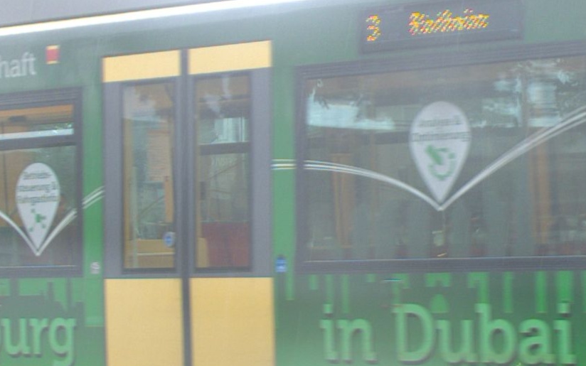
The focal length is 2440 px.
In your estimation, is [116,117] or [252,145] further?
[116,117]

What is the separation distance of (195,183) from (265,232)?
158 cm

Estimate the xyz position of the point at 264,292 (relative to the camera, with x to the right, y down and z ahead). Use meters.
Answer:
(-0.18, 0.68, 15.32)

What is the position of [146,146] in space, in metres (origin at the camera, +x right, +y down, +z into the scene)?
(-1.00, -0.25, 16.60)

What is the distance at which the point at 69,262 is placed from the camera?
16.7 metres

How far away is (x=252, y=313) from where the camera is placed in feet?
50.3

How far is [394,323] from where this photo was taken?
14.5 m

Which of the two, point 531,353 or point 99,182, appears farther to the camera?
point 99,182

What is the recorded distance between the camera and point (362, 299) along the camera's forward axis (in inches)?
580

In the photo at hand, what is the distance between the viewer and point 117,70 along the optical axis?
16.3 metres

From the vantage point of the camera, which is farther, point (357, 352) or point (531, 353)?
point (357, 352)

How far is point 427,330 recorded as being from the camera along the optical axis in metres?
14.4

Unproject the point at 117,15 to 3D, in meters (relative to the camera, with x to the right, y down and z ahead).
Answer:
(-1.19, -1.13, 16.59)

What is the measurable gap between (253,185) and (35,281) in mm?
2113

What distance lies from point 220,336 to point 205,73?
169 centimetres

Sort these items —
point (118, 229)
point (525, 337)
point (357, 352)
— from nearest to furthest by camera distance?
point (525, 337)
point (357, 352)
point (118, 229)

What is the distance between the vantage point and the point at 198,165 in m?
16.4

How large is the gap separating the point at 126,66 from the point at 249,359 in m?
2.21

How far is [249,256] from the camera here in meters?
15.3

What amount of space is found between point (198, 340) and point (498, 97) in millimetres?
6059

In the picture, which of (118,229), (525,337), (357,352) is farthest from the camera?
(118,229)

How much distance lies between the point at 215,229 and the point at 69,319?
218 centimetres

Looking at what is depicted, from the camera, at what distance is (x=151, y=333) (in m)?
16.0
